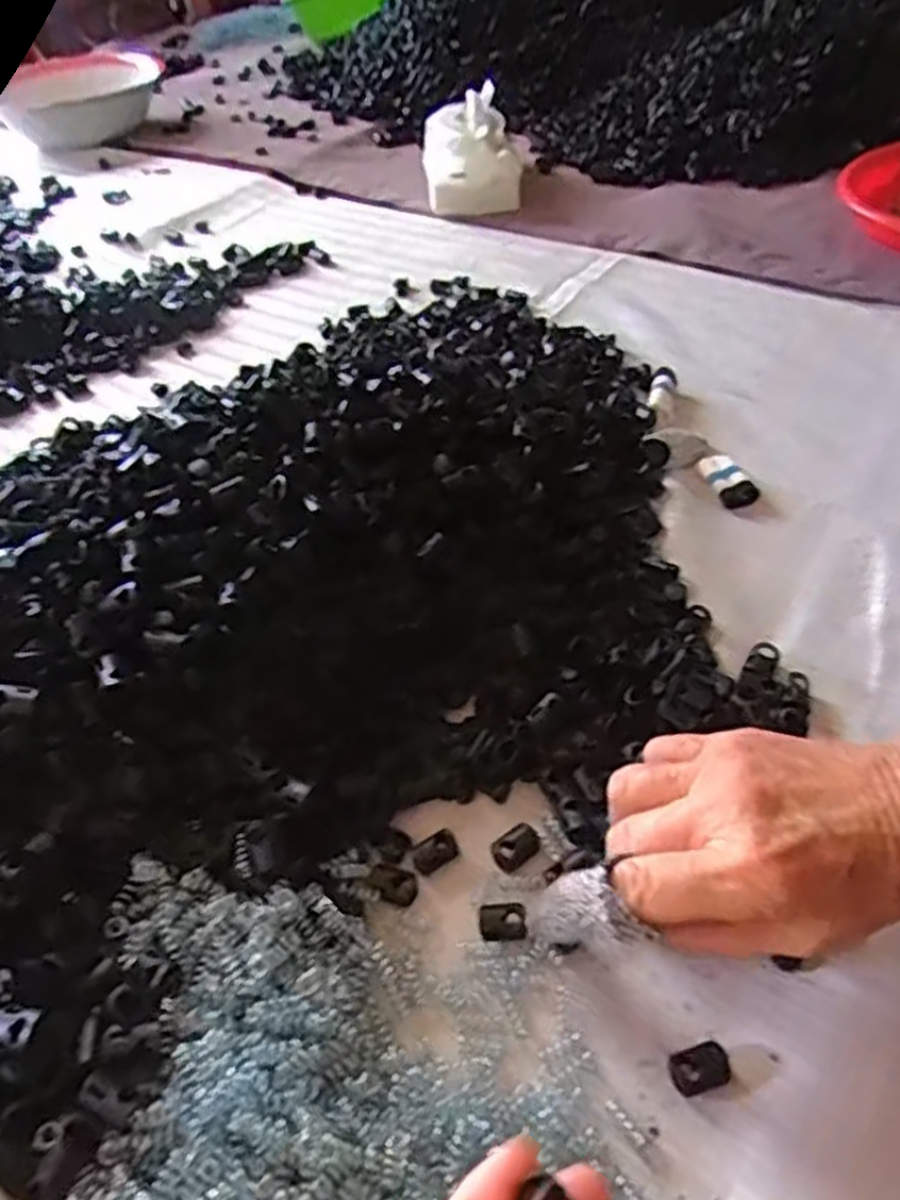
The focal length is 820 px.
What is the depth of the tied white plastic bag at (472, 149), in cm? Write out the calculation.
Opposite edges: (486, 80), (486, 216)
Physical span ≈ 13.5 cm
Apparent span = 216 − 80 = 136 px
Distance from the camera = focal length × physical span / apparent span = 820 × 13.5 / 136 = 81.4 cm
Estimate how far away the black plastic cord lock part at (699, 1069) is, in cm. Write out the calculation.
Opposite edges: (670, 1080), (729, 1060)
Physical span ≈ 2.2 cm
Apparent span = √((729 − 670)² + (1080 − 1060)²) = 62 px
Distance from the camera = focal length × physical span / apparent span = 820 × 2.2 / 62 = 29.1 cm
